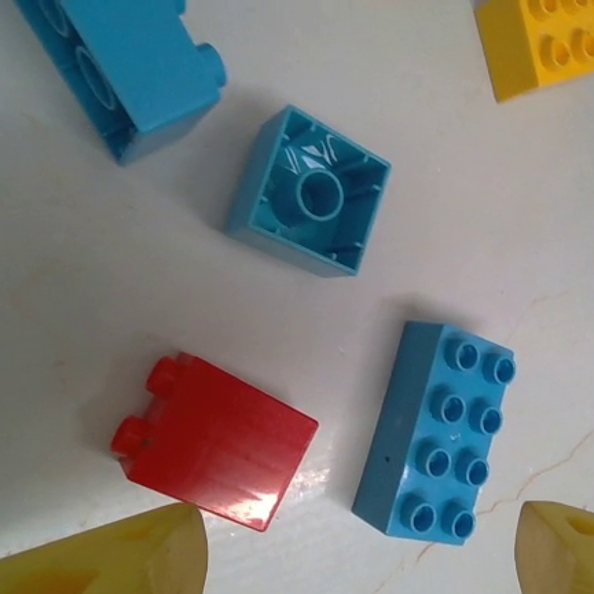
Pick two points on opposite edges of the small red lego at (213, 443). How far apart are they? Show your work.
True span: about 4.1 cm
Edges: (145, 409), (290, 483)
Apparent span = sqrt((290 - 145)^2 + (483 - 409)^2) = 163 px
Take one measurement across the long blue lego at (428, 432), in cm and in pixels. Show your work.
True span: about 3.6 cm
Edges: (378, 418), (489, 450)
Apparent span = sqrt((489 - 378)^2 + (450 - 418)^2) = 116 px
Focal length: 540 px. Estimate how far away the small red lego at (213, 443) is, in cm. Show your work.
Depth = focal length * true span / apparent span = 540 * 4.1 / 163 = 13.6 cm
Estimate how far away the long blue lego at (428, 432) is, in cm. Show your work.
Depth = focal length * true span / apparent span = 540 * 3.6 / 116 = 16.8 cm
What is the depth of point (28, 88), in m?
0.119
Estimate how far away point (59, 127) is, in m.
0.123
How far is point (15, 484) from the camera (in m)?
0.122
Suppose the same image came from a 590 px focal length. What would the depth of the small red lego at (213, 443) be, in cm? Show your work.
Depth = focal length * true span / apparent span = 590 * 4.1 / 163 = 14.8 cm
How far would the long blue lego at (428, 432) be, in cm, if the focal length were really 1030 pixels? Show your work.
Depth = focal length * true span / apparent span = 1030 * 3.6 / 116 = 32.0 cm
